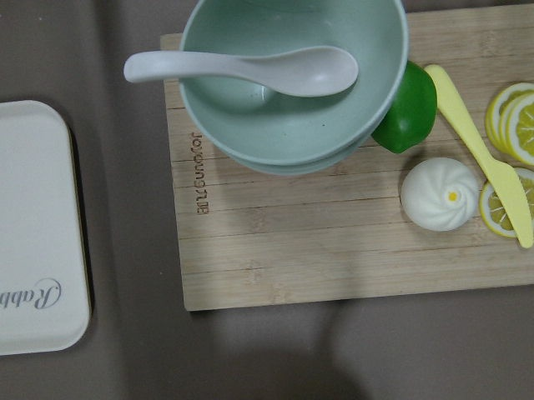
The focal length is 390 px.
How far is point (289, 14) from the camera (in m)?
0.263
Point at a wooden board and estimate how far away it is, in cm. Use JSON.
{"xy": [325, 235], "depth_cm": 33.3}
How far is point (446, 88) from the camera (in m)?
0.318
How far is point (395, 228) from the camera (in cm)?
33.2
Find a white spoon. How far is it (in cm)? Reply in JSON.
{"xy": [319, 70], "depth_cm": 25.2}
